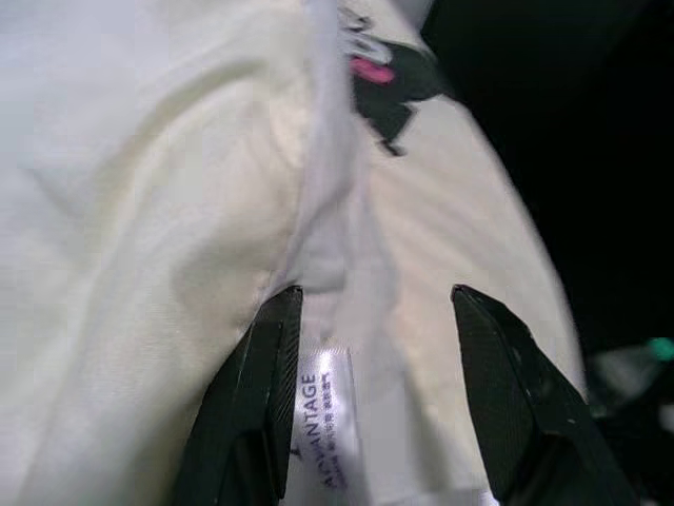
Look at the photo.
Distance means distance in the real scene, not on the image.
Please estimate how far the spot at [302, 276] lies from the spot at [158, 370]. Round it. -> 6cm
Let me know the depth of the spot at [302, 276]. Round it. -> 13cm
Measured from the camera, is the spot at [119, 222] farther than the spot at [481, 234]? Yes or no? -> no
